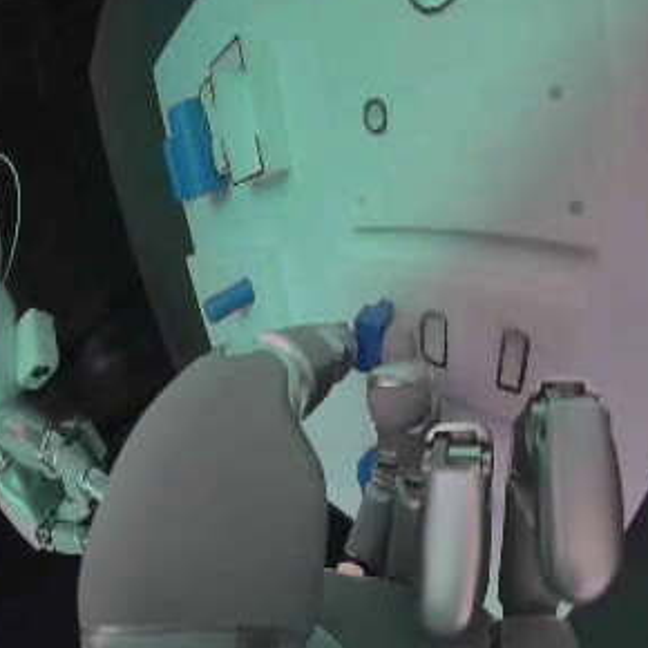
What's the camera's distance to pixel column 302, row 289?
Estimated at 197 millimetres.
Which of pixel column 570, row 244 or pixel column 454, row 345 is the shorter distance from the camera?
pixel column 570, row 244
Can you estimate how far pixel column 302, row 289 is from pixel column 380, row 269?
About 61 millimetres apart.
